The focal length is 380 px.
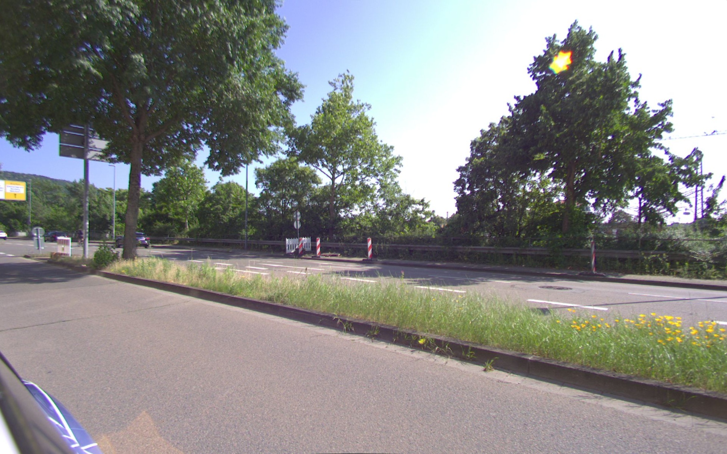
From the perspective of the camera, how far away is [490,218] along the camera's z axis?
22.1 metres

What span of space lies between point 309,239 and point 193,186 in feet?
71.3

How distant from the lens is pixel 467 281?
1239 centimetres

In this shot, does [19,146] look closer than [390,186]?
Yes

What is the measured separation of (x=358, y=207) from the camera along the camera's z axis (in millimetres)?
29407

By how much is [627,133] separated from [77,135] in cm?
2471

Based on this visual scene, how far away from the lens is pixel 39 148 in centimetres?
1375

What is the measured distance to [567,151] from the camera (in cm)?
1497

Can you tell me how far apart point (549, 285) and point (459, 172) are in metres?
10.8

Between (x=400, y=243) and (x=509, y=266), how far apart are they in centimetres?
699

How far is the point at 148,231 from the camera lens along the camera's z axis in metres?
47.3

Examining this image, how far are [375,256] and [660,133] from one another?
1433cm

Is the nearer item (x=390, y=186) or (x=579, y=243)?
(x=579, y=243)

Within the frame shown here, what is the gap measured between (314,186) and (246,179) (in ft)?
19.7

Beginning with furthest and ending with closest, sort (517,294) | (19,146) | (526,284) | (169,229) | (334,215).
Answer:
(169,229), (334,215), (19,146), (526,284), (517,294)

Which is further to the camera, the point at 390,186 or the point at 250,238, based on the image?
the point at 250,238

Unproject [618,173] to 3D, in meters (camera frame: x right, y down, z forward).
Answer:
(10.17, -2.00, 14.72)

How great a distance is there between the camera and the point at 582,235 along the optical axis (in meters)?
16.8

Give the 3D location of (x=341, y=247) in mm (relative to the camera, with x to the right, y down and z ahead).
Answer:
(-1086, 1457, 25216)

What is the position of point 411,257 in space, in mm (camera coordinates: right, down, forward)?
(2958, 1752, 21079)

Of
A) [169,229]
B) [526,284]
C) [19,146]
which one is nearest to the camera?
[526,284]

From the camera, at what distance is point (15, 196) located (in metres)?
47.5

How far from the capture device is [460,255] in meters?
18.8
